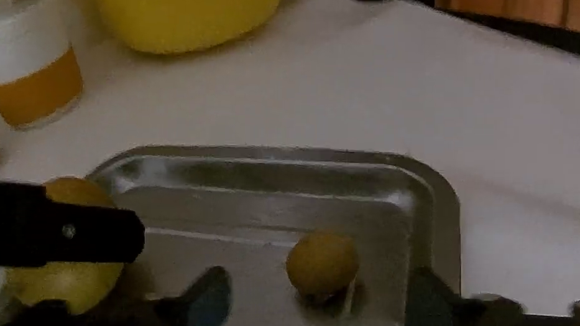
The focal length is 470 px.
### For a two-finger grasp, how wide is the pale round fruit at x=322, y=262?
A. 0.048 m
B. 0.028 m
B. 0.028 m

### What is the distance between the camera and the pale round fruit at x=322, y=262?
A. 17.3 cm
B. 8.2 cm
A. 17.3 cm

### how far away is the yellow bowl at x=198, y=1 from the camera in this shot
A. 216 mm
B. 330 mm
B. 330 mm

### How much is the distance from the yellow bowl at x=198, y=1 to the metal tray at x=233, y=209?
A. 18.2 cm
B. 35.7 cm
A. 18.2 cm

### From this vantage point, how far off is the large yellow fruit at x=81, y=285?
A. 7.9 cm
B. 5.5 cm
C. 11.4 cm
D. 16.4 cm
D. 16.4 cm

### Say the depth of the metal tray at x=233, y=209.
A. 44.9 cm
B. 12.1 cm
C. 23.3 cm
C. 23.3 cm

